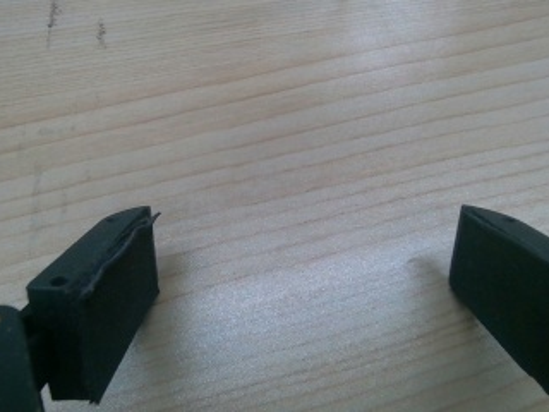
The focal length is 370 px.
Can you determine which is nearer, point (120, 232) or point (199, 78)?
point (120, 232)

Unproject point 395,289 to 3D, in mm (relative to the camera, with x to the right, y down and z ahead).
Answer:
(34, 23, 105)

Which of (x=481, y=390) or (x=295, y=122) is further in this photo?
(x=295, y=122)

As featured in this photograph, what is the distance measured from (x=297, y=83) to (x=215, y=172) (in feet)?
0.157

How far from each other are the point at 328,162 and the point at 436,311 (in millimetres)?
55

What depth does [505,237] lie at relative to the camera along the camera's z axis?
7.5 cm

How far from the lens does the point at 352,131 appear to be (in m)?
0.129

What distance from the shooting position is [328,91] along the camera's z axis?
0.449 feet

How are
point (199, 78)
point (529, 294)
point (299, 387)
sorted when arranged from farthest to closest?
1. point (199, 78)
2. point (299, 387)
3. point (529, 294)

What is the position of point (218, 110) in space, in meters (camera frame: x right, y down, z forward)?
(-0.020, -0.034, 0.133)

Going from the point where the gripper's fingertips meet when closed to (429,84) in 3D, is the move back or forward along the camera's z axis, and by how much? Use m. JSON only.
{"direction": "forward", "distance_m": 0.025}

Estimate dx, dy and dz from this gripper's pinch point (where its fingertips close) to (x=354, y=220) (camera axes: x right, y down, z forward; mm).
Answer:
(18, -3, 1)

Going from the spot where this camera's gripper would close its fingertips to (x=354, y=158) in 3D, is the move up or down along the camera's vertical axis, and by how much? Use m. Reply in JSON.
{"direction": "up", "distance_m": 0.023}

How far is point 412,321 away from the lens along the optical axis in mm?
101

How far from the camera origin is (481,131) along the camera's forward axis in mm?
129

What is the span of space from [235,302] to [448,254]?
0.208 feet

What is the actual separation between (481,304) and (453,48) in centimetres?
10.8

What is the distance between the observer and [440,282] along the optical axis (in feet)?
0.349

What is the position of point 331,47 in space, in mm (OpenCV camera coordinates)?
(23, -63, 148)

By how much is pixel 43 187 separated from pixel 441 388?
5.14 inches

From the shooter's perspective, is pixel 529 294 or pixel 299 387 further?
pixel 299 387

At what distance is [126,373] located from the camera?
0.095 metres

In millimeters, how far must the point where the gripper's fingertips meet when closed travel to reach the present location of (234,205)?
21

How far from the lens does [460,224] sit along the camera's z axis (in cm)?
8.8

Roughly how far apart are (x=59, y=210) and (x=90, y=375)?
0.069m

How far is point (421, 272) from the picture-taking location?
0.107 m

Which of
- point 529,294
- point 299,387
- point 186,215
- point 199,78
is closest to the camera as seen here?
point 529,294
